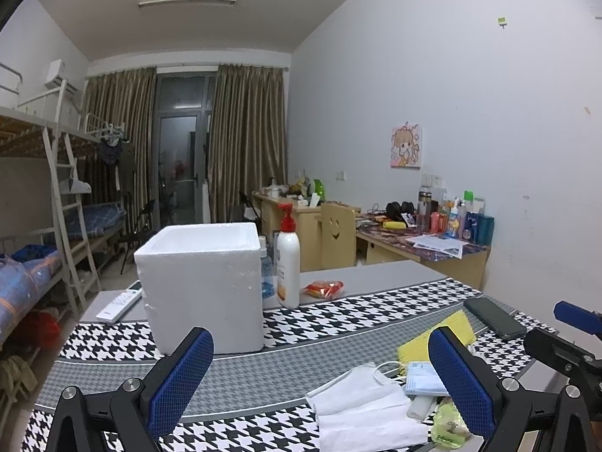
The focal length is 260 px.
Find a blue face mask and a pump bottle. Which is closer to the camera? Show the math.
Blue face mask: pixel (424, 381), depth ≈ 26.8 cm
Pump bottle: pixel (287, 263), depth ≈ 47.0 cm
Comparison: 26.8 < 47.0
Answer: blue face mask
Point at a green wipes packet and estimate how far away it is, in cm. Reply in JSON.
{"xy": [447, 424], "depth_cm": 20.8}
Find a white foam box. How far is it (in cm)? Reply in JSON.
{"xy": [202, 284], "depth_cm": 30.6}
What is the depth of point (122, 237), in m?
2.577
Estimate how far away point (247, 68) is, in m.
3.141
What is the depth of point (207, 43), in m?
2.660
